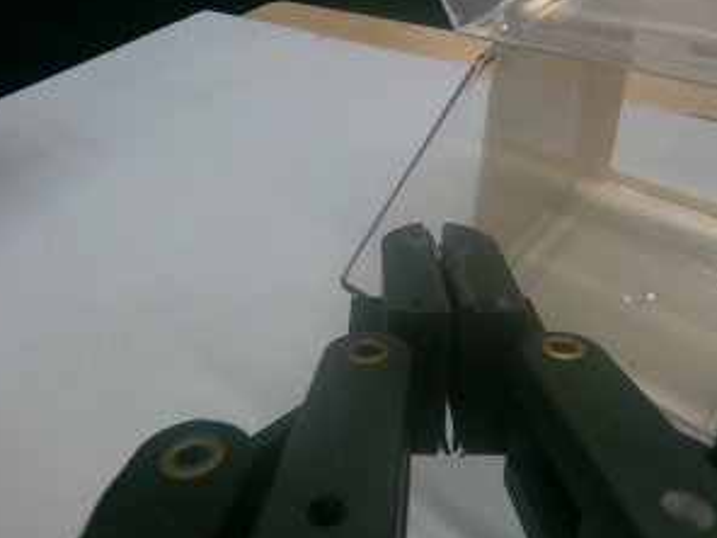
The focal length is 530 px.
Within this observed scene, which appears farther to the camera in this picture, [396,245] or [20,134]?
[20,134]

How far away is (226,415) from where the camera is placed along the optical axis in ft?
0.76

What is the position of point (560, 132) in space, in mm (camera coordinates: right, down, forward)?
(100, -67, 253)

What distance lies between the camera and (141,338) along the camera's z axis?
0.893 ft

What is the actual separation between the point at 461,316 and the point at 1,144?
50.3 centimetres

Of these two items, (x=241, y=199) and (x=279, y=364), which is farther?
(x=241, y=199)

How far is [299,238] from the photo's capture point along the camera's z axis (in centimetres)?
30.9

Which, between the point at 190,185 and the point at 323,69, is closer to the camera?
the point at 190,185

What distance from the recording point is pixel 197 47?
0.57 metres

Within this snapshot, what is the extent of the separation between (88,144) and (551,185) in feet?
1.19

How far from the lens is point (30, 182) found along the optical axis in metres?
0.41

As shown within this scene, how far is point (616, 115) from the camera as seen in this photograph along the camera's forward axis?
0.891ft

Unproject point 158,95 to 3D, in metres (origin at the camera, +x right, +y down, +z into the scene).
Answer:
(-0.178, -0.156, 0.487)

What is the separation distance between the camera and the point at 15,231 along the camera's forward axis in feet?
1.18

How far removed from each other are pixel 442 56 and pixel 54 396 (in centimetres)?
39.9

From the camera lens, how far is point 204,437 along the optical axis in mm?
62

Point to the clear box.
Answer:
(662, 260)

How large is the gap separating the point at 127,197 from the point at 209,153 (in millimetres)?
65
